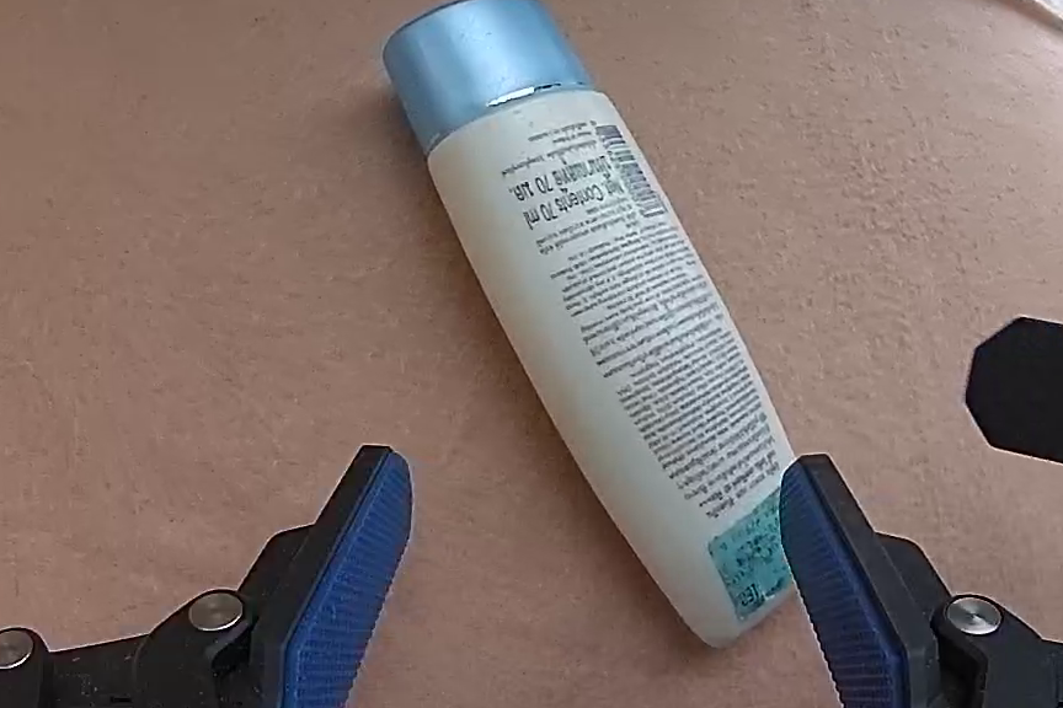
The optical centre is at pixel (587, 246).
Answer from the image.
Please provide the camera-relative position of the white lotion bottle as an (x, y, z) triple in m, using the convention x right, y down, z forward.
0.000, 0.004, 0.138
